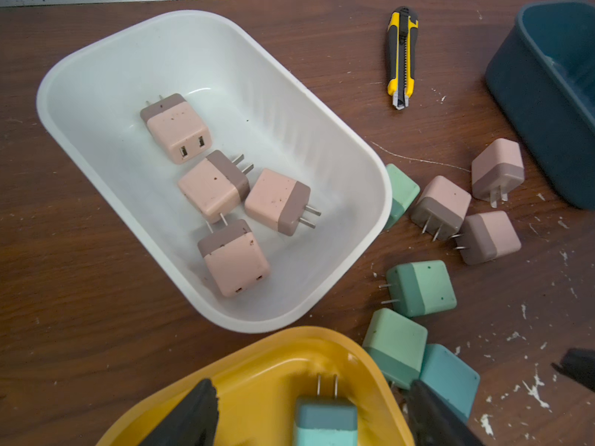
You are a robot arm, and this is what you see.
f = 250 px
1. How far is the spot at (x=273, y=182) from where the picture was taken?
Close to 221 millimetres.
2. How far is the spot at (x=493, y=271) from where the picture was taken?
Close to 240 millimetres.
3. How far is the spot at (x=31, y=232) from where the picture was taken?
Close to 213 millimetres.
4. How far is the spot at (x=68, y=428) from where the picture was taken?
Close to 164 millimetres.
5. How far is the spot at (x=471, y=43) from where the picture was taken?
Close to 379 millimetres.
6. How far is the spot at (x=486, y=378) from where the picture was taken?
Close to 201 millimetres.
